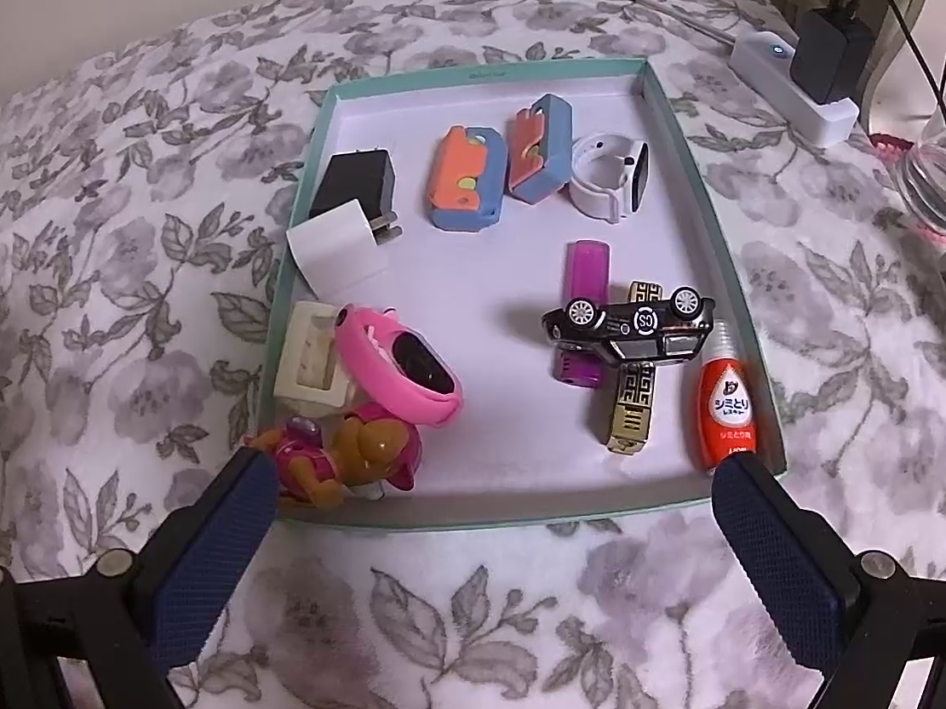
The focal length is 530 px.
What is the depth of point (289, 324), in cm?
24.1
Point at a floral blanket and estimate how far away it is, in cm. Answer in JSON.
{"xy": [77, 280], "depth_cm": 31.4}
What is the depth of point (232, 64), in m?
0.43
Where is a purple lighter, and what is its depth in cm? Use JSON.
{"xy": [588, 257], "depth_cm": 27.5}
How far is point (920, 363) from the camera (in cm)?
23.3
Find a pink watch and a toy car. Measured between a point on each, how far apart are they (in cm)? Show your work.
Pink watch: at (385, 357), depth ≈ 21.1 cm
Toy car: at (668, 330), depth ≈ 20.4 cm
Offset across the image ≈ 11.6 cm
Depth offset = 21.1 − 20.4 = 0.7 cm
Straight-line distance = √(offset across the image² + depth offset²) = √(11.6² + 0.7²) = 11.6 cm
